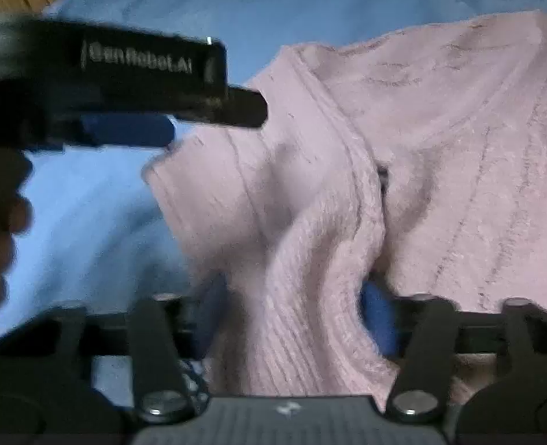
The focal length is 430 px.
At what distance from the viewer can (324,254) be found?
0.153 m

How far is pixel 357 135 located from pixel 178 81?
0.121 m

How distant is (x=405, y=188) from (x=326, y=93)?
0.334ft

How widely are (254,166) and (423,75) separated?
12.5cm

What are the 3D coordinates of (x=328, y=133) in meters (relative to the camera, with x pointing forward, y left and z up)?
(0.232, -0.030, 0.049)

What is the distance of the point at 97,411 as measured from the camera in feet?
0.181

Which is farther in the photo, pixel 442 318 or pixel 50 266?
pixel 50 266

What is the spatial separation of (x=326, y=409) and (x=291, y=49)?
28.9 centimetres

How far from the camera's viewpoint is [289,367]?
132mm

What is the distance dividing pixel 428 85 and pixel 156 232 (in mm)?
188

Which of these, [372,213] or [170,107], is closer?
[170,107]

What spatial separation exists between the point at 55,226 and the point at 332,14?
29.8cm

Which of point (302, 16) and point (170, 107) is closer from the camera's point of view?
point (170, 107)

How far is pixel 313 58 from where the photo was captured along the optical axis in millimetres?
297

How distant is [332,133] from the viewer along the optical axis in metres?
0.230

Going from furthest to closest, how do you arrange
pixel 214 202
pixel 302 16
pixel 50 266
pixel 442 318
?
pixel 302 16 → pixel 50 266 → pixel 214 202 → pixel 442 318

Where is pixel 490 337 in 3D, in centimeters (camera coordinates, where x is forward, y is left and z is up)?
(8.4, -4.7, -2.6)

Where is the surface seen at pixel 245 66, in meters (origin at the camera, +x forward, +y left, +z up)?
(0.348, 0.025, 0.131)

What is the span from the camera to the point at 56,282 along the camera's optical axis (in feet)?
0.822

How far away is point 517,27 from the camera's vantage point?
0.801 ft

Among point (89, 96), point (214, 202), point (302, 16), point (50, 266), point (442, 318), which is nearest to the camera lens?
point (442, 318)

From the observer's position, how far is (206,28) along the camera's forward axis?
43.7 cm

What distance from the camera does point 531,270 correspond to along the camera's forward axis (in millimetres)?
154
